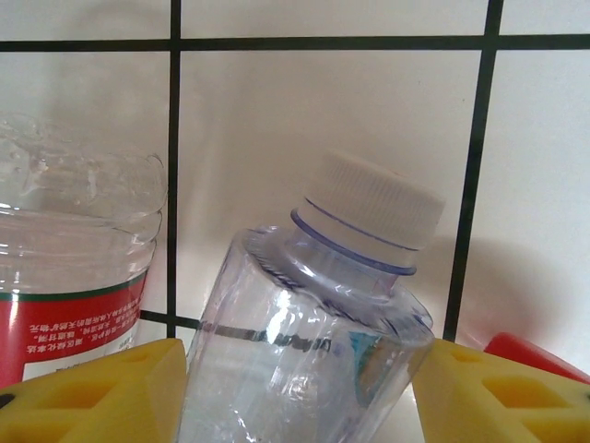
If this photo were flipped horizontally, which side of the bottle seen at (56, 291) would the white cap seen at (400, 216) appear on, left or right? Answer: left
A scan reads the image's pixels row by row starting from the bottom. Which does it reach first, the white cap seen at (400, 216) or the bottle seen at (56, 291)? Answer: the bottle
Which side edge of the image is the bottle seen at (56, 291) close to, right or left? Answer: left
